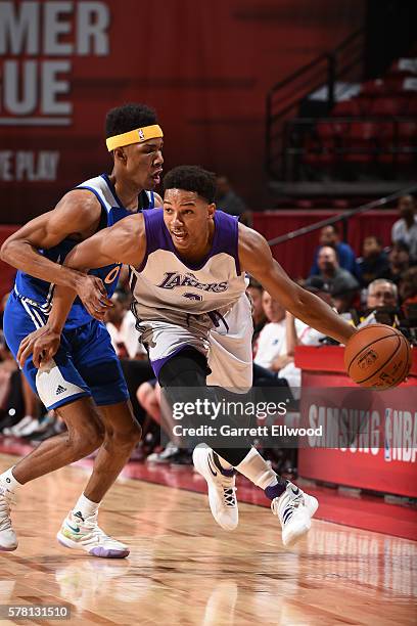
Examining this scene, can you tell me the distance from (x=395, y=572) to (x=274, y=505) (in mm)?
601

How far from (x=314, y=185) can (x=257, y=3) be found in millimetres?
3056

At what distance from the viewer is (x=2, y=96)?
26.7 m

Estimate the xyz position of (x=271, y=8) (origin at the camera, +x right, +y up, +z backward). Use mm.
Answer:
(903, 4370, -26417)

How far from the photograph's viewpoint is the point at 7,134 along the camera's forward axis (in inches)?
1048

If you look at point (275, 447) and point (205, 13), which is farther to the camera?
point (205, 13)

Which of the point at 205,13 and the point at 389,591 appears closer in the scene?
the point at 389,591

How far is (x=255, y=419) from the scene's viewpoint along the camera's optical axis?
1236cm

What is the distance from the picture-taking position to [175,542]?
926cm

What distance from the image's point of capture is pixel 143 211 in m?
7.77

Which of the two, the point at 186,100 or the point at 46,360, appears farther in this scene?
the point at 186,100

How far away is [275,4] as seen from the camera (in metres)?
26.5

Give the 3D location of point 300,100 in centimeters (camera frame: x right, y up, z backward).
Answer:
(133, 306, -2652)

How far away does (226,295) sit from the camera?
8.00 metres

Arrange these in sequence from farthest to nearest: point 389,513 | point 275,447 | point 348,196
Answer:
point 348,196
point 275,447
point 389,513

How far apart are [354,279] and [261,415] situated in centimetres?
456

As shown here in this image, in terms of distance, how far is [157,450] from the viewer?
16.1m

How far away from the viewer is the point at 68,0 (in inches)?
1051

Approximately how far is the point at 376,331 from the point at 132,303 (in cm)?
131

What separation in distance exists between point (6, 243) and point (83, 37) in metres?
19.0

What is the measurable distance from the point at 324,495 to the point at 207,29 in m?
15.1

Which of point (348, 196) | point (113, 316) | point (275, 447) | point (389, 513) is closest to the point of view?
point (389, 513)

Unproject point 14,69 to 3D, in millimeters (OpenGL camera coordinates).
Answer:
(-2813, 3541, -26699)
